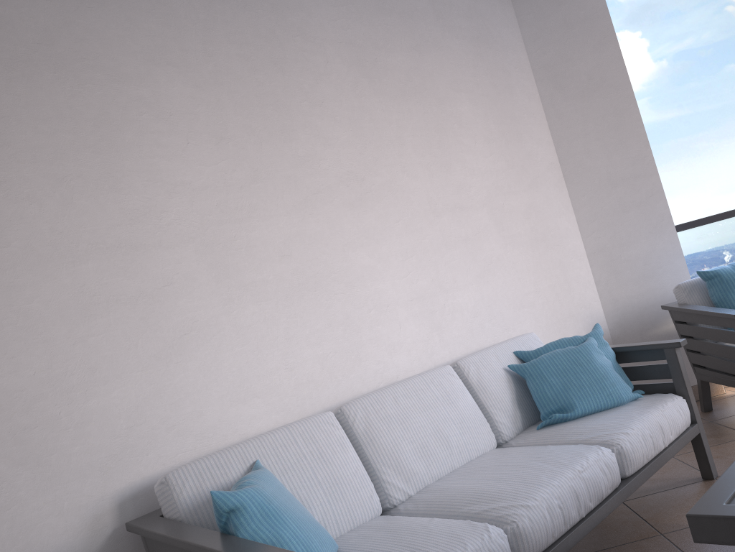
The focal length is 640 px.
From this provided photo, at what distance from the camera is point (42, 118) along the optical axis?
6.52 feet

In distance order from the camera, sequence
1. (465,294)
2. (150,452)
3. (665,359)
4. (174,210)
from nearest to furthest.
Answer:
(150,452) < (174,210) < (665,359) < (465,294)

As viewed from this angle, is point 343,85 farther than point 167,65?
Yes

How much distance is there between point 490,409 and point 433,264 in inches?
29.7

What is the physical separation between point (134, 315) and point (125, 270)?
15cm

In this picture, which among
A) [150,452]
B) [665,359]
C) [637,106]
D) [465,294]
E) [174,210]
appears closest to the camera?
[150,452]

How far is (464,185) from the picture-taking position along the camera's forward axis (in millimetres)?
3371

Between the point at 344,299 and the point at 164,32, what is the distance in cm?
122

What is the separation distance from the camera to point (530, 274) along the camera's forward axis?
11.8 ft

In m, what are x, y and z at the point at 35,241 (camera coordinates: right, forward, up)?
(-0.99, 1.89, 0.10)

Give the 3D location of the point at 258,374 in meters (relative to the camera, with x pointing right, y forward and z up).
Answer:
(-0.39, 2.29, -0.35)

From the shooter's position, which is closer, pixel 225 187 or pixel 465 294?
pixel 225 187

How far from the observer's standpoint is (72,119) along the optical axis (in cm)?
205

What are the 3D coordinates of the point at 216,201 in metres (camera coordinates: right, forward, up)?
(-0.55, 2.34, 0.27)

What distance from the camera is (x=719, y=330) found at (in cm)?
327

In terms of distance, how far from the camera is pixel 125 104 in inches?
86.1

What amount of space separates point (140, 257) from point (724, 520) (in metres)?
1.76

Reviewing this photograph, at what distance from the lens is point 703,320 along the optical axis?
3407 millimetres

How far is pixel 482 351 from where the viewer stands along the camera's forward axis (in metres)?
2.86

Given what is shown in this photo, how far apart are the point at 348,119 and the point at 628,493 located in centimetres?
190

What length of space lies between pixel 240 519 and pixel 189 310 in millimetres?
835

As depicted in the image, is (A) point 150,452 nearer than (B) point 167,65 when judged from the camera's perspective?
Yes

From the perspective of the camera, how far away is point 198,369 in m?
2.14
